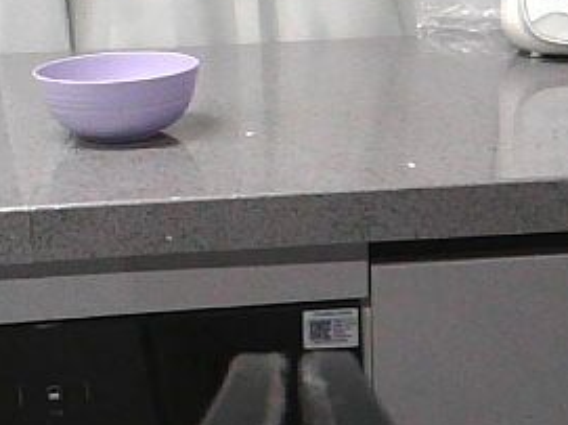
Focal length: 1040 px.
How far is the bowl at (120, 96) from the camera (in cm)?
79.6
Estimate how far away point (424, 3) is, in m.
1.317
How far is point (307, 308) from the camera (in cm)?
73.2
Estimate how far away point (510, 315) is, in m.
0.741
